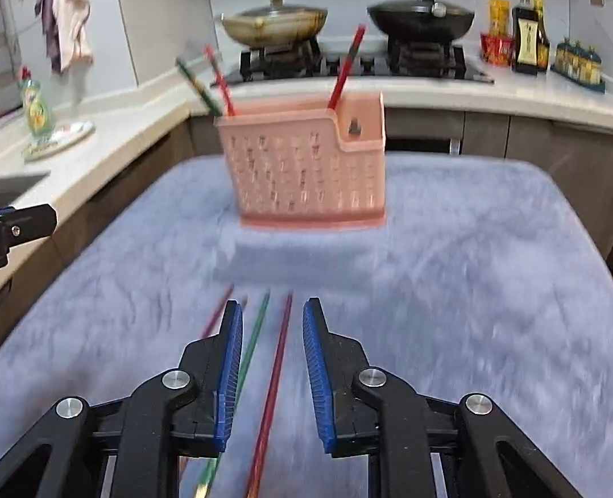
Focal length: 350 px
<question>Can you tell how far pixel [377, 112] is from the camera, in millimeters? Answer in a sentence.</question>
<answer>Pixel [377, 112] has a depth from the camera of 374 mm.</answer>
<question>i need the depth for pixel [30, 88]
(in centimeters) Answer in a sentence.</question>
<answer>The z-distance from the camera to pixel [30, 88] is 70.3 cm.</answer>
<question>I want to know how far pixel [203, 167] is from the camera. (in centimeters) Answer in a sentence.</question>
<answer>In camera coordinates, pixel [203, 167] has a depth of 60.7 cm.</answer>
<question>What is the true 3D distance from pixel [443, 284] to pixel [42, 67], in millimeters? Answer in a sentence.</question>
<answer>Pixel [42, 67] lies at a distance from pixel [443, 284] of about 1197 mm.</answer>
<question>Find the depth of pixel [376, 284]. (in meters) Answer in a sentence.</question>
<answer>In this image, the depth of pixel [376, 284] is roughly 0.344 m.</answer>
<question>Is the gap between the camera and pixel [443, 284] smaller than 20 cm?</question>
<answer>no</answer>
